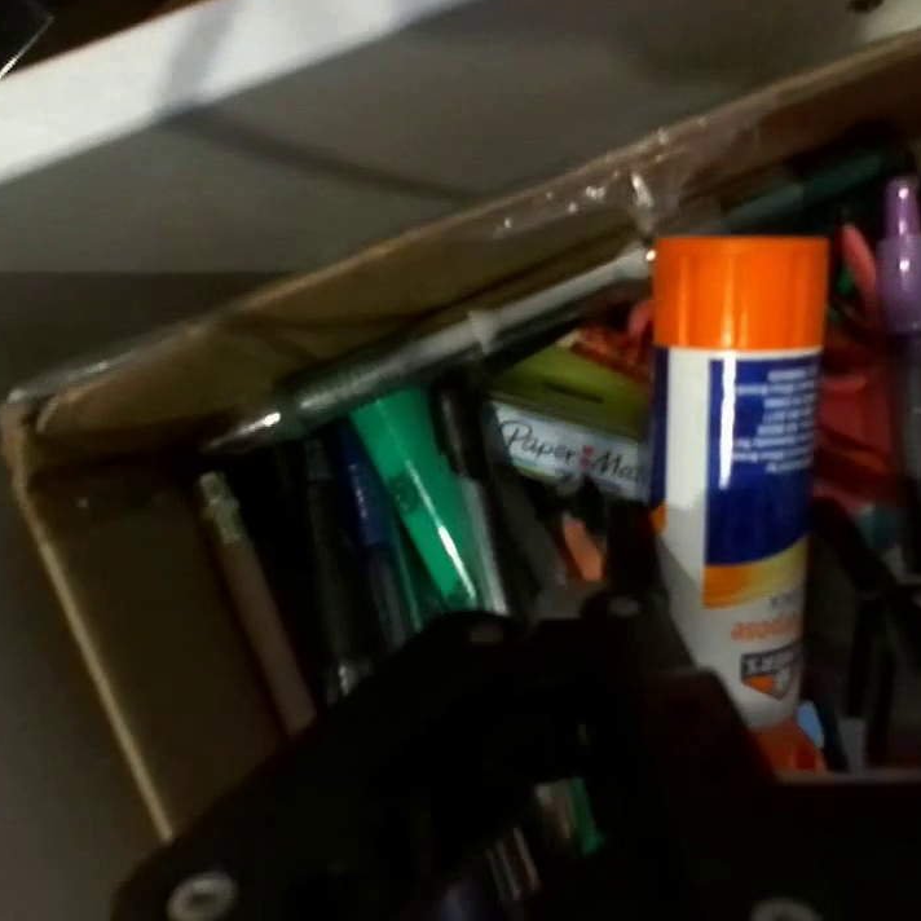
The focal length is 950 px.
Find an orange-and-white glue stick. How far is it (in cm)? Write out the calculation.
Pixel: (740, 402)
Edges: (650, 497), (807, 505)
Size in pixels = √((807 − 650)² + (505 − 497)²) = 157 px
Physical size ≈ 2.3 cm
Distance = focal length × physical size ÷ size in pixels = 950 × 2.3 ÷ 157 = 13.9 cm
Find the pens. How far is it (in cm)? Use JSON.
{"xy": [911, 299], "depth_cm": 16.6}
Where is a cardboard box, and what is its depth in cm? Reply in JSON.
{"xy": [123, 571], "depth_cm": 15.8}
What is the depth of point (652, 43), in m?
0.17
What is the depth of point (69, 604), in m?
0.14
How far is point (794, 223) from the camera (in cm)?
17.1
